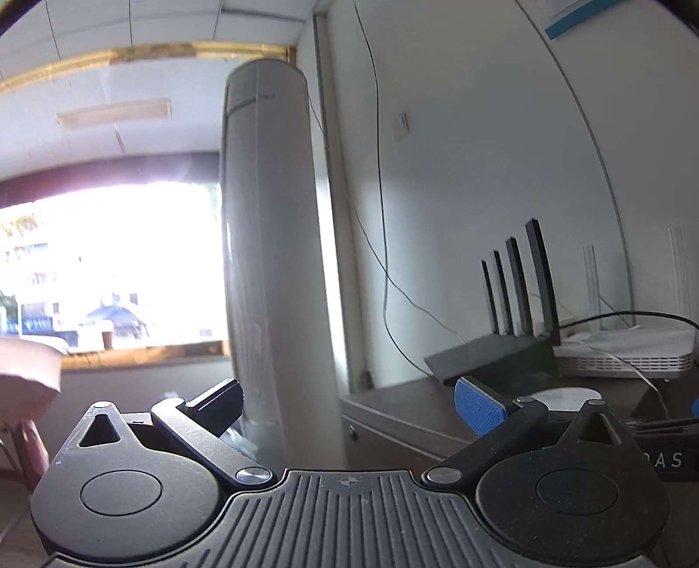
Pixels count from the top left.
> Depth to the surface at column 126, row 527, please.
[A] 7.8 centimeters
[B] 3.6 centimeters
B
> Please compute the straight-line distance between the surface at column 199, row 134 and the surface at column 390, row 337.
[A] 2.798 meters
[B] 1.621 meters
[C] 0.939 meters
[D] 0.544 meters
A
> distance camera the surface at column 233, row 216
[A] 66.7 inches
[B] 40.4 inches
B
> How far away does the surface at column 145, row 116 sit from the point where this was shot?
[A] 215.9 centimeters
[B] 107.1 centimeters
A
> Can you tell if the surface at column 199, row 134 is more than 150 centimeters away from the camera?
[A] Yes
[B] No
A
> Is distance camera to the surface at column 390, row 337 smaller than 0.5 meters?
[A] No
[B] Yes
A
